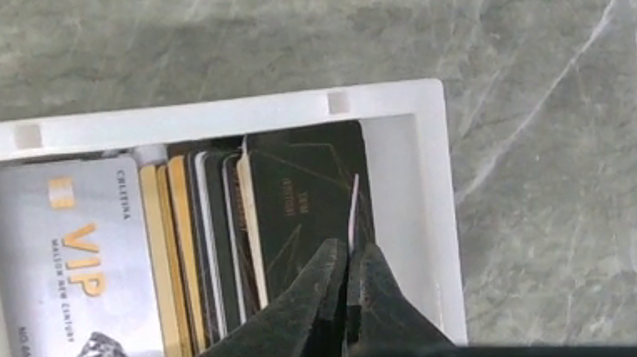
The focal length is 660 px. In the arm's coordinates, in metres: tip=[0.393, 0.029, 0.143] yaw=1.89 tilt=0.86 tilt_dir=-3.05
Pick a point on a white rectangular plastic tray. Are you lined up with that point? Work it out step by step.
White rectangular plastic tray: at (416, 221)
Spot straight below the gripper: (297, 203)
Error right in the picture ≈ 0.036 m
Error up in the picture ≈ -0.002 m
Picture right, in the arm's axes = (cos(yaw), sin(yaw)) = (cos(1.89), sin(1.89)) = (-0.314, 0.949)
Picture up, in the arm's axes = (-sin(yaw), cos(yaw)) = (-0.949, -0.314)
Move = error right * picture right + error up * picture up = 0.036 * (-0.314, 0.949) + (-0.002) * (-0.949, -0.314) = (-0.009, 0.035) m
Goal = tip + move = (0.393, 0.029) + (-0.009, 0.035) = (0.384, 0.064) m
Length of the move = sqrt((-0.009)^2 + 0.035^2) = 0.036 m
Lined up (within 0.02 m)? 0.036 >= 0.02, so no
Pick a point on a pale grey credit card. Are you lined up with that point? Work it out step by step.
Pale grey credit card: at (70, 246)
Spot straight below the gripper: (297, 203)
Error right in the picture ≈ -0.083 m
Error up in the picture ≈ -0.013 m
Picture right, in the arm's axes = (cos(yaw), sin(yaw)) = (cos(1.89), sin(1.89)) = (-0.314, 0.949)
Picture up, in the arm's axes = (-sin(yaw), cos(yaw)) = (-0.949, -0.314)
Move = error right * picture right + error up * picture up = -0.083 * (-0.314, 0.949) + (-0.013) * (-0.949, -0.314) = (0.038, -0.075) m
Goal = tip + move = (0.393, 0.029) + (0.038, -0.075) = (0.431, -0.046) m
Length of the move = sqrt(0.038^2 + (-0.075)^2) = 0.084 m
Lined up (within 0.02 m)? 0.084 >= 0.02, so no
